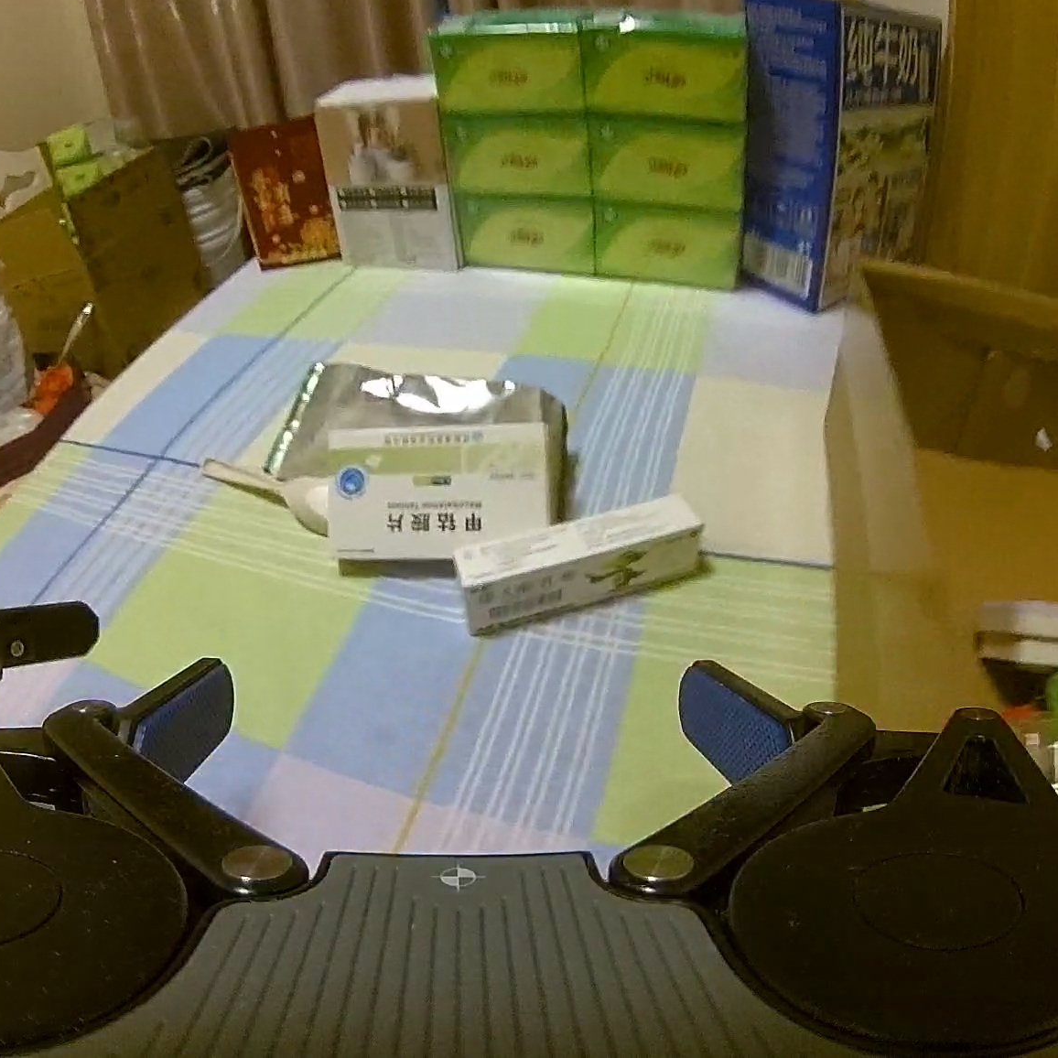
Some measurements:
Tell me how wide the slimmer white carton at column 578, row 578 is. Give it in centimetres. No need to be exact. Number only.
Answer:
5
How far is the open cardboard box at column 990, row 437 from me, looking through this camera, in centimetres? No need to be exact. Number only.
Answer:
36
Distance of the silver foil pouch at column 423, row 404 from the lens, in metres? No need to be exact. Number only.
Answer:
0.40
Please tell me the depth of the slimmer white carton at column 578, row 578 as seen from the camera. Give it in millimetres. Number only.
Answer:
335
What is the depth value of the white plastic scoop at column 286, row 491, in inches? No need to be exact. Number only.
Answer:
17
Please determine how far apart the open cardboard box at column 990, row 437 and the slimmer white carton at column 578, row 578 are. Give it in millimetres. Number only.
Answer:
313
